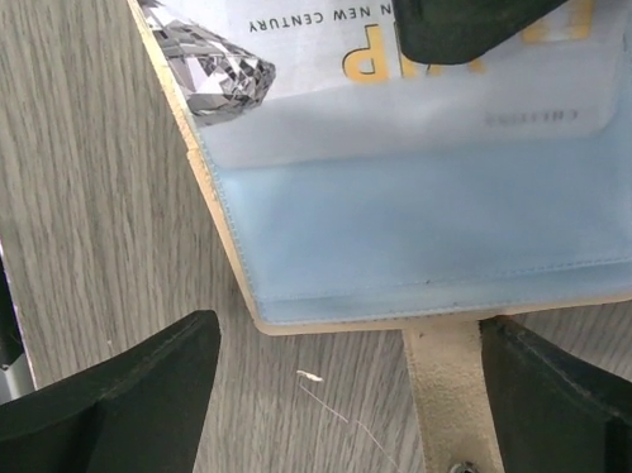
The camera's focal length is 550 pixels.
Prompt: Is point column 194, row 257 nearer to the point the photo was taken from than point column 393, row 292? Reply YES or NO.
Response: NO

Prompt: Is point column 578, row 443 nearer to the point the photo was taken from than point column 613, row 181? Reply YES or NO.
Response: YES

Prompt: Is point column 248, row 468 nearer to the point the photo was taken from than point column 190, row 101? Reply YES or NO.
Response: NO

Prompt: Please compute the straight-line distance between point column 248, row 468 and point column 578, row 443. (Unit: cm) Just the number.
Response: 14.5

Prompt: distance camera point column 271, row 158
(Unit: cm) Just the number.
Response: 12.4

